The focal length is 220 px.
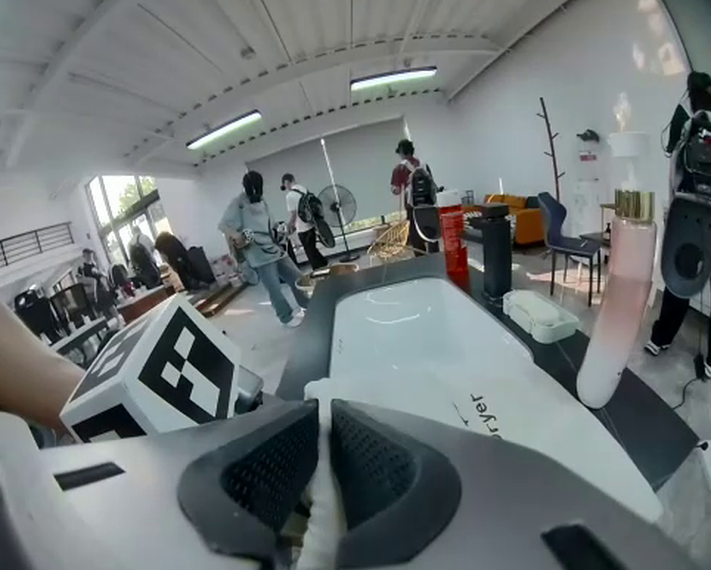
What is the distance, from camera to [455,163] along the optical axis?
13.693 feet

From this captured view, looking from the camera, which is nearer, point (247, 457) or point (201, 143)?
point (247, 457)

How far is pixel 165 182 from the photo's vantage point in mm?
3866

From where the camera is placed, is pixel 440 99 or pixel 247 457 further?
pixel 440 99

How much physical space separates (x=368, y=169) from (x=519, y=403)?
4865 millimetres

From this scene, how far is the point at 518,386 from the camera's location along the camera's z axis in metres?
0.220

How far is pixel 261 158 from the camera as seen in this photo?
411.4 centimetres

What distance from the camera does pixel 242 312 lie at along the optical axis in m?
3.136

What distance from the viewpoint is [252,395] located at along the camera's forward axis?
11.7 cm

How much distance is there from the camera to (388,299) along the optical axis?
592 millimetres

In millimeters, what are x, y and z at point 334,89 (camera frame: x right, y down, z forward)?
(-258, -3260, 3049)

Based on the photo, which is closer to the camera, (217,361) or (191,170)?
(217,361)

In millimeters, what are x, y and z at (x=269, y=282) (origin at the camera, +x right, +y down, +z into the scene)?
(-797, -25, 1965)

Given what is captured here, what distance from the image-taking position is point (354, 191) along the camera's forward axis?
14.681ft

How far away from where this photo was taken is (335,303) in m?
0.599

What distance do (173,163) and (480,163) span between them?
597.7cm

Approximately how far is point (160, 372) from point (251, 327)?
9.263ft

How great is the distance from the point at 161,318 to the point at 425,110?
5.480 meters

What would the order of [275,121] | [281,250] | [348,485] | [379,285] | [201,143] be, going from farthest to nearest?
[275,121]
[201,143]
[281,250]
[379,285]
[348,485]

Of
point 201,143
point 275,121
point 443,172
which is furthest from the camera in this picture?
point 443,172

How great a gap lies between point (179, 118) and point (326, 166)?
281.7 cm

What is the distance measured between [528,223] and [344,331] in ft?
10.588

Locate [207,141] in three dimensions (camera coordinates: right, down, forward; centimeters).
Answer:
(-221.8, -228.4, 267.3)
